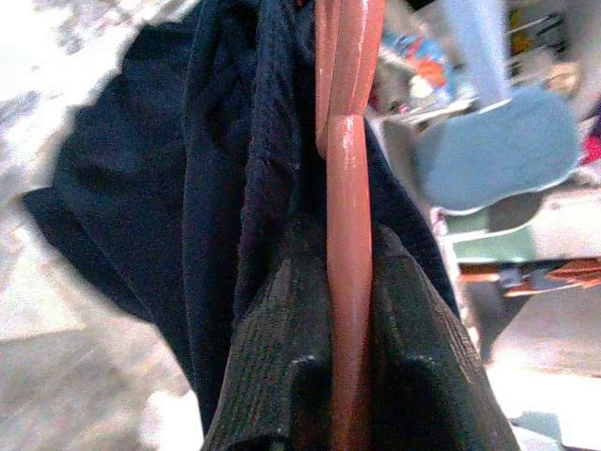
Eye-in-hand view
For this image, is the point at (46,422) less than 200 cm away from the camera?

yes

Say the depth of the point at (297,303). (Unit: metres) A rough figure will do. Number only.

0.06

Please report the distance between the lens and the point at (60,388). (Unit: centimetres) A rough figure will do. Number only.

72

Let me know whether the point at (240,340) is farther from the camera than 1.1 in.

yes

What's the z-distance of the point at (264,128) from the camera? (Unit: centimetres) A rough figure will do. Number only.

10

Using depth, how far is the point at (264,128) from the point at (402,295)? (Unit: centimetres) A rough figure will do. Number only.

6

